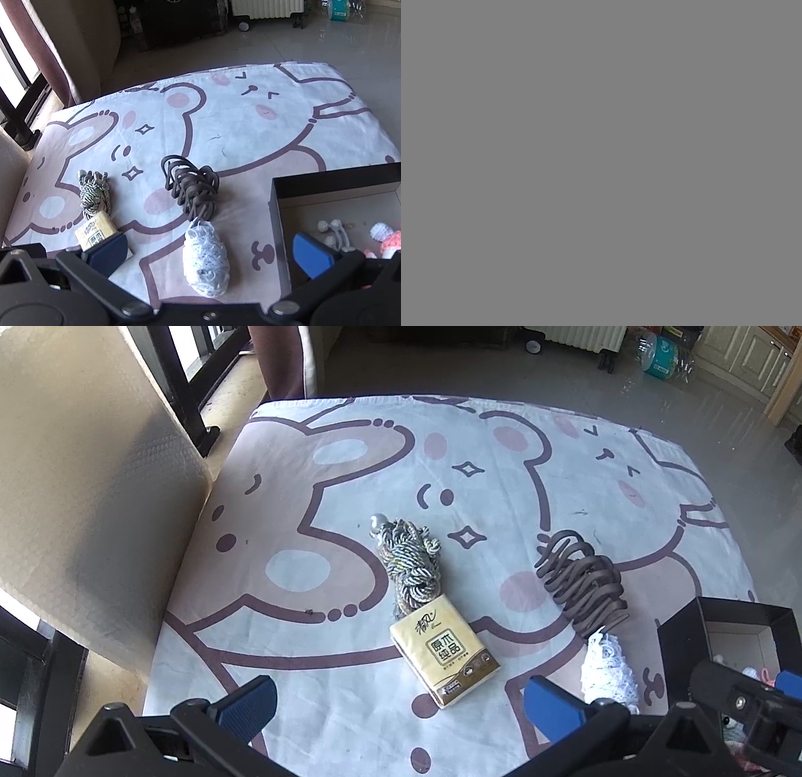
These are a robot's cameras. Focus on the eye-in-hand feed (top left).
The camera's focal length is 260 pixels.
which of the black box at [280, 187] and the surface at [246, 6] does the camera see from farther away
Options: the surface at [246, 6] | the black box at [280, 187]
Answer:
the surface at [246, 6]
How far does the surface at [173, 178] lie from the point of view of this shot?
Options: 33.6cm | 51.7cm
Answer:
33.6cm
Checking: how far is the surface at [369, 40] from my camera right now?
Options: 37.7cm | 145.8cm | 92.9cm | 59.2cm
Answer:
92.9cm
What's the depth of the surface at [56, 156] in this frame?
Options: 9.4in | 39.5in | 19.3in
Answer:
19.3in
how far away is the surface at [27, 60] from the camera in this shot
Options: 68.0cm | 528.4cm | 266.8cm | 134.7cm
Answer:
68.0cm
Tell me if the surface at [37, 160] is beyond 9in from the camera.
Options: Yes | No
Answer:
Yes
